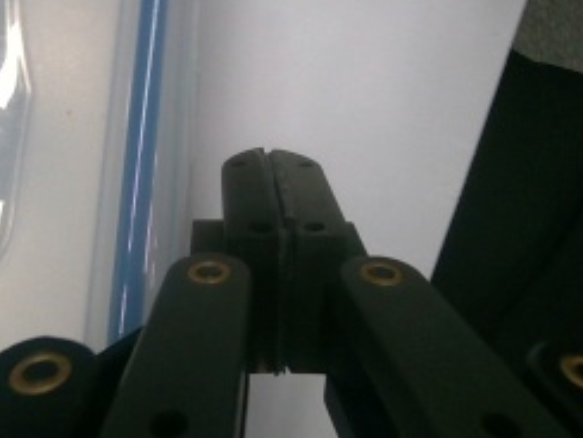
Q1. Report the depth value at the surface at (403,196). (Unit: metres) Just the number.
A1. 0.165

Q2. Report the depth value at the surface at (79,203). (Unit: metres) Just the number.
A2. 0.135

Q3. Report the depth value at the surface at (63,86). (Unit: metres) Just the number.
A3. 0.143

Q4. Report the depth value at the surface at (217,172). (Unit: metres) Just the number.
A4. 0.146

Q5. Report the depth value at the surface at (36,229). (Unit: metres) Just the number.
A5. 0.130

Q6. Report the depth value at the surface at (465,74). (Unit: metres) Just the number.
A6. 0.184

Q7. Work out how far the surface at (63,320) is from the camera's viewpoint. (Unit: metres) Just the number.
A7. 0.123

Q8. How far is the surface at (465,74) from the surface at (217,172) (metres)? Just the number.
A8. 0.096

